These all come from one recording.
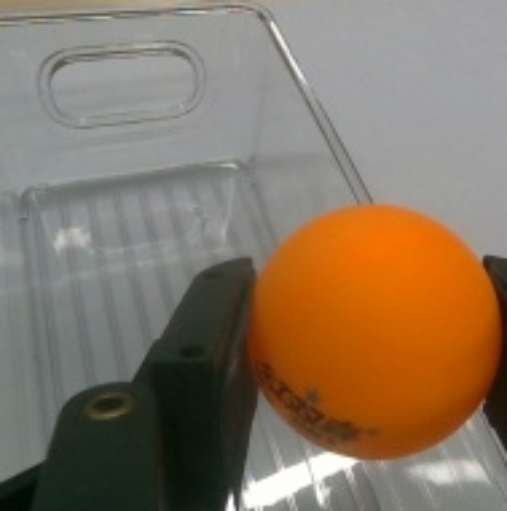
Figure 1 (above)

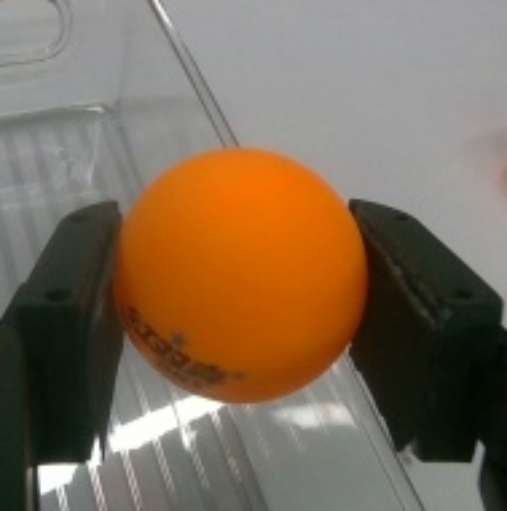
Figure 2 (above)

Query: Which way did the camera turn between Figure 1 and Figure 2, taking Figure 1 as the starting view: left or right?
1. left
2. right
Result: 2
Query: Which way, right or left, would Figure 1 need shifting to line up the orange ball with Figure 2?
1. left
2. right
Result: 1
